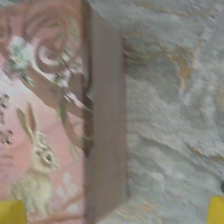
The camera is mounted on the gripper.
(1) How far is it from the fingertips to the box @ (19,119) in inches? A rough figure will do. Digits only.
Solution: 5
